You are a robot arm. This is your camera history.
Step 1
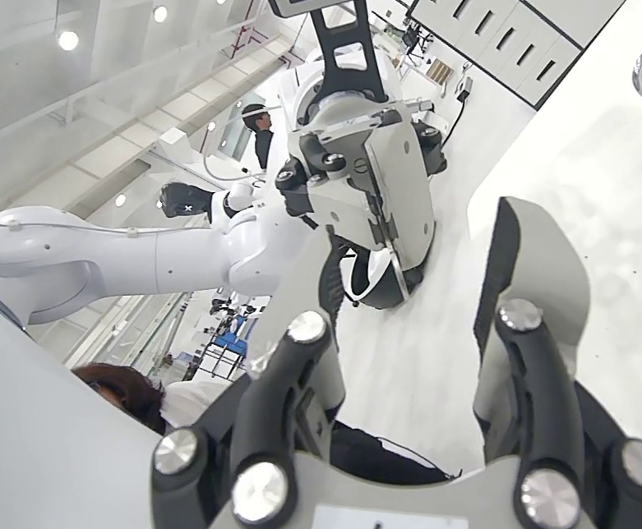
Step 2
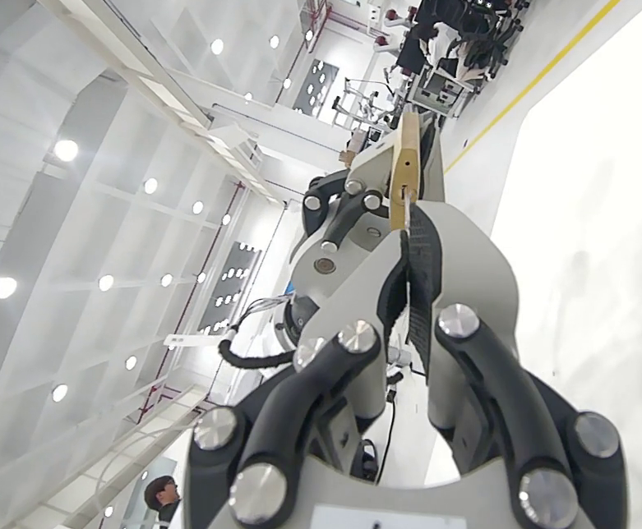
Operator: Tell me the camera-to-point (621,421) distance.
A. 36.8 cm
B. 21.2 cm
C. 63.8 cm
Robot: B. 21.2 cm
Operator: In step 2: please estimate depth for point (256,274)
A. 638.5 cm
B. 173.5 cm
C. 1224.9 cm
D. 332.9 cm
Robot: A. 638.5 cm
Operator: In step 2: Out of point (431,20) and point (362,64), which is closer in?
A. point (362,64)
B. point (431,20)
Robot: B. point (431,20)
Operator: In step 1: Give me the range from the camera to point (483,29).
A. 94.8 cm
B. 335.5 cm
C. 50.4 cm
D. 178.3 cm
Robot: D. 178.3 cm
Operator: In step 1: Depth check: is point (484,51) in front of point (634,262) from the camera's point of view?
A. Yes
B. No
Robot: B. No
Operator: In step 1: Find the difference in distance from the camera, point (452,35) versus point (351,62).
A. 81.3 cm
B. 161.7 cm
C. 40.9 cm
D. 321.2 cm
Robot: B. 161.7 cm
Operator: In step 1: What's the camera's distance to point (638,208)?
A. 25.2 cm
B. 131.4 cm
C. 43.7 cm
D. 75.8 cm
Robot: A. 25.2 cm
